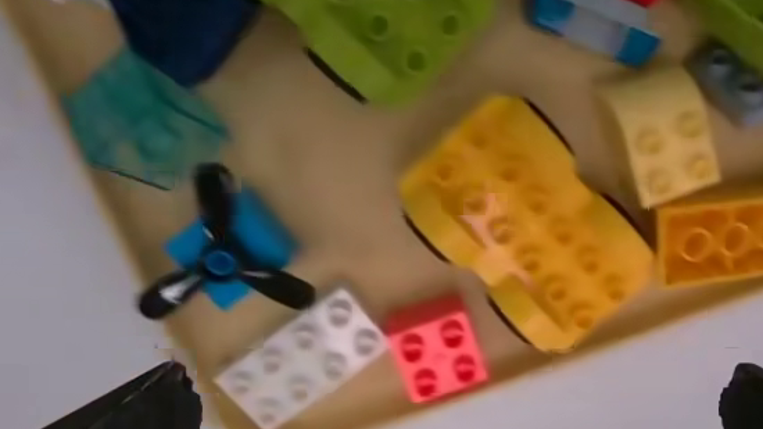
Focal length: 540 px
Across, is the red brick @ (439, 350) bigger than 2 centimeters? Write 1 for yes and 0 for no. 1
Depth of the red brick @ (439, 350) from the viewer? Around 21 centimeters.
